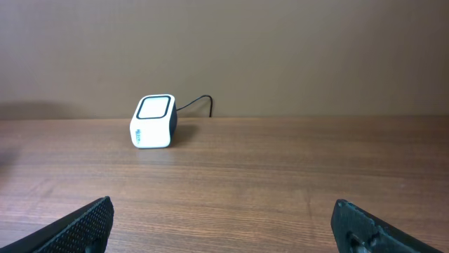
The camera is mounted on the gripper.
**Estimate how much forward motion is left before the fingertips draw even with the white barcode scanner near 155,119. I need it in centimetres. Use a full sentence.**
Counting only the direction the gripper points, the white barcode scanner near 155,119 is ahead of the jaw tips by 39 cm.

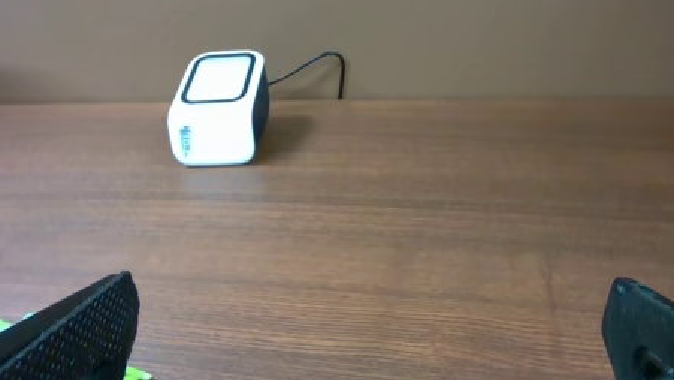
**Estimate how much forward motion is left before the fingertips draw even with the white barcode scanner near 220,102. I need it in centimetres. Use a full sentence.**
Counting only the direction the gripper points, the white barcode scanner near 220,102 is ahead of the jaw tips by 39 cm.

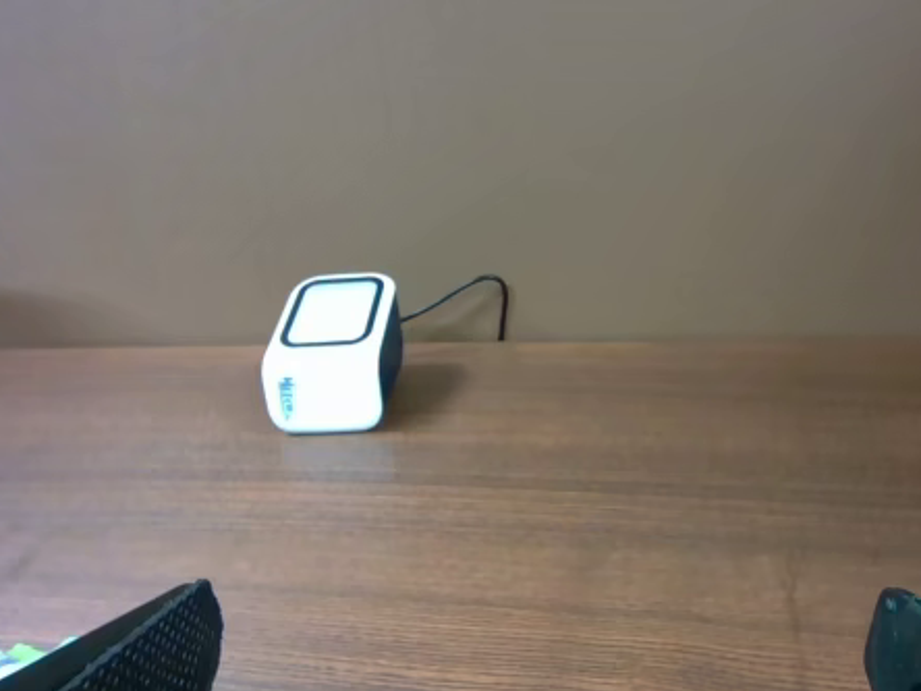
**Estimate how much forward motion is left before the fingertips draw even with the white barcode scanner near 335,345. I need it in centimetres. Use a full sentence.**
Counting only the direction the gripper points, the white barcode scanner near 335,345 is ahead of the jaw tips by 39 cm.

